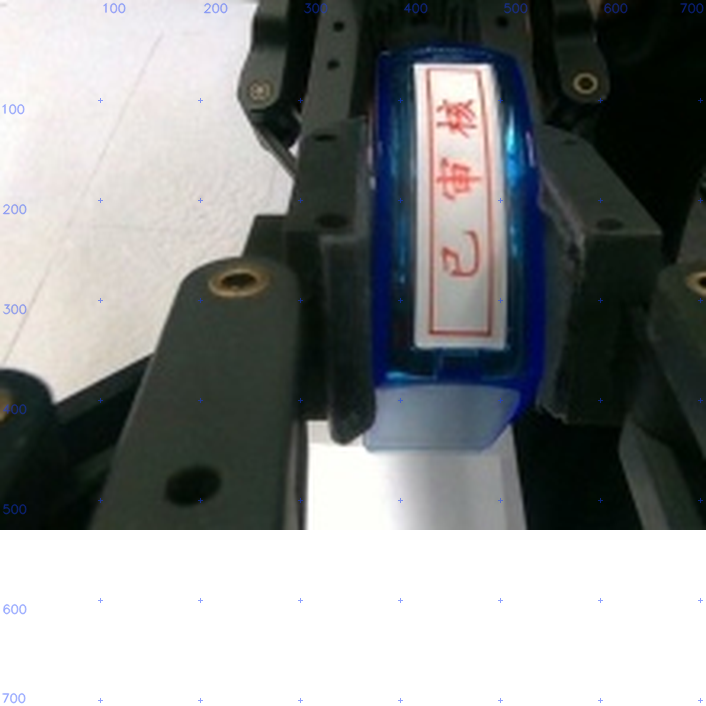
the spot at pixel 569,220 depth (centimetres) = 8.9
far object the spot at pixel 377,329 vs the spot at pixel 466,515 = spot at pixel 466,515
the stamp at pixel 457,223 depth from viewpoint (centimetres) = 10.0
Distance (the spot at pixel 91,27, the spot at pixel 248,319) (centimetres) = 46.1
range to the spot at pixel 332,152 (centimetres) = 10.5
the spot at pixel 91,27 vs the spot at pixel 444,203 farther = spot at pixel 91,27
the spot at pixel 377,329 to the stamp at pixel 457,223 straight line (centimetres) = 1.9
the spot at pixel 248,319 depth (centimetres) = 7.3
